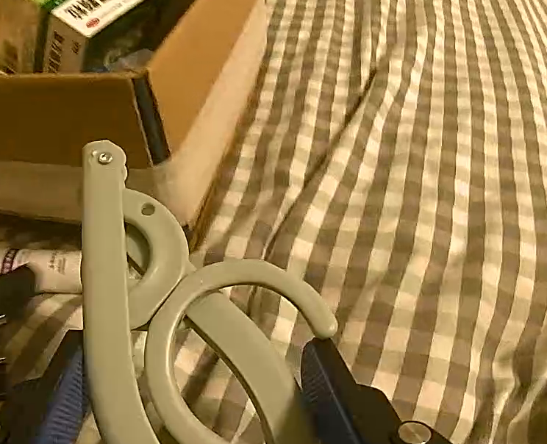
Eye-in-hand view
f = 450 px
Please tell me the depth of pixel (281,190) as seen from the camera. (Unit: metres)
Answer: Seen from the camera, pixel (281,190) lies at a depth of 0.242 m.
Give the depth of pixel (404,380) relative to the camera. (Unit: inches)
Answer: Pixel (404,380) is at a depth of 6.4 in.
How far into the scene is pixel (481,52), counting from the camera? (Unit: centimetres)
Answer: From the lens, pixel (481,52) is about 32.5 cm away.
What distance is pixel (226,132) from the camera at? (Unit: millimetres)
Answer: From the viewpoint of this photo, pixel (226,132) is 242 mm away.
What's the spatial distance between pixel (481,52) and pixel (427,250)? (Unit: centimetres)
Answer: distance from pixel (481,52) to pixel (427,250) is roughly 21.5 cm
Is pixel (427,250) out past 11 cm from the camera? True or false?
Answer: True.
